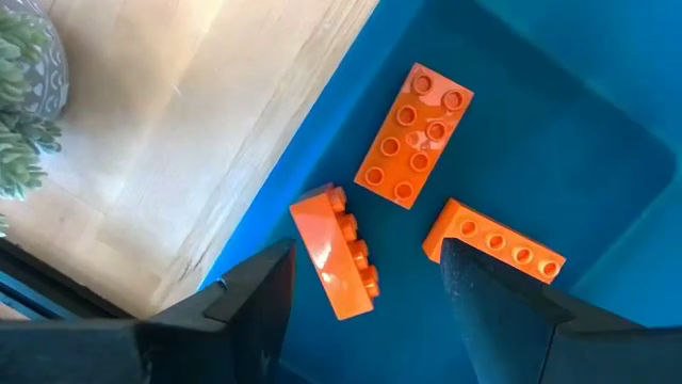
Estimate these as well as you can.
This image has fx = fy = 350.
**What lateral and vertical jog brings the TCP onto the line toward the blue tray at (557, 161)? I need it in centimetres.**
I'd say 10.6 cm right and 0.9 cm up.

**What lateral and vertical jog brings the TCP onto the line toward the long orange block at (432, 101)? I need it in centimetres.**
I'd say 3.1 cm right and 4.1 cm up.

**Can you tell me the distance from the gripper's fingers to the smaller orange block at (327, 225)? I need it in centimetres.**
My estimate: 6.0 cm.

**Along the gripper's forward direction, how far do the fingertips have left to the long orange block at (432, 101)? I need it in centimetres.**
The long orange block at (432, 101) is 7.1 cm ahead.

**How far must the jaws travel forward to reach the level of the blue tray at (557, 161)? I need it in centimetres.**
Around 8.4 cm to go.

